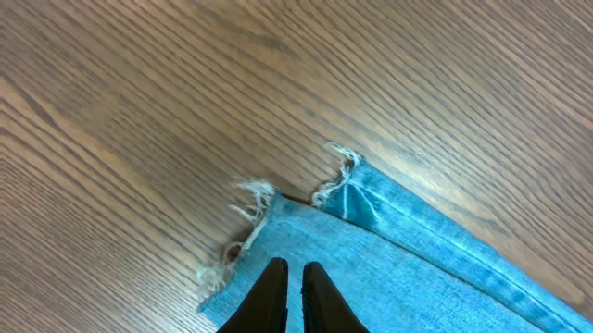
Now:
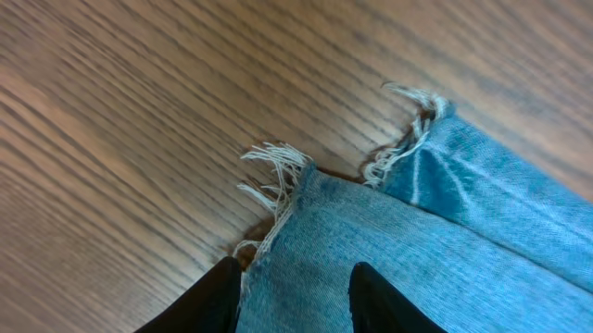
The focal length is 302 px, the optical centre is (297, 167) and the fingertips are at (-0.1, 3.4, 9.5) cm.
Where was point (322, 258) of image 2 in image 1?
[284, 254]
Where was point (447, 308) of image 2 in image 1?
[365, 287]
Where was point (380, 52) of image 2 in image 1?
[323, 123]
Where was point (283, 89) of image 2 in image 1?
[262, 143]
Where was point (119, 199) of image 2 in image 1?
[146, 214]
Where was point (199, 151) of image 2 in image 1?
[205, 182]
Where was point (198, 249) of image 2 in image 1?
[200, 249]
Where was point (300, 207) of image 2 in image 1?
[270, 220]
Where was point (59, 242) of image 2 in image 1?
[98, 245]
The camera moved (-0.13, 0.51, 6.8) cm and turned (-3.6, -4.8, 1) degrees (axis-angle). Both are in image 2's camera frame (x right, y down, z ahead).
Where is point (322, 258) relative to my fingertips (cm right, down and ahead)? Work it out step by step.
Same point in image 1: (284, 254)
Lens distortion: small
Corrected for the turn = (284, 254) rotated by (3.6, 4.8, -1) degrees = (311, 234)
Parallax in y = 234 − 258 = -24 px
Pixels from centre = 234 − 167 = 67 px
Depth = (focal length × move down − pixels from centre × move ahead) ÷ parallax = (302 × 0.51 − 67 × 6.8) ÷ (-24) = (154.02 − 455.6) ÷ (-24) = -301.58 ÷ (-24) = 12.6 cm
Right of the camera = (x − centre x) × depth ÷ focal length = (322 − 297) × 12.6 ÷ 302 = 1.0 cm
Down from the camera = (y − centre y) × depth ÷ focal length = (258 − 167) × 12.6 ÷ 302 = 3.8 cm
From the fingertips = (right, down, depth) − fingertips = (1.0, 3.8, 12.6) − (-0.1, 3.4, 9.5) = (1.1, 0.4, 3.1) cm
Is that point where the fingertips would close? no
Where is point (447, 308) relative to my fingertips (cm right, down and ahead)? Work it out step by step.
Same point in image 1: (365, 287)
Lens distortion: small
Corrected for the turn = (365, 287) rotated by (3.6, 4.8, -1) degrees = (392, 267)
Parallax in x = 392 − 447 = -55 px
Pixels from centre = 392 − 297 = 95 px
Depth = (focal length × move right − pixels from centre × move ahead) ÷ parallax = (302 × (-0.13) − 95 × 6.8) ÷ (-55) = (-39.26 − 646) ÷ (-55) = -685.26 ÷ (-55) = 12.5 cm
Right of the camera = (x − centre x) × depth ÷ focal length = (447 − 297) × 12.5 ÷ 302 = 6.2 cm
Down from the camera = (y − centre y) × depth ÷ focal length = (308 − 167) × 12.5 ÷ 302 = 5.8 cm
From the fingertips = (right, down, depth) − fingertips = (6.2, 5.8, 12.5) − (-0.1, 3.4, 9.5) = (6.3, 2.4, 3.0) cm
Is that point where the fingertips would close? no
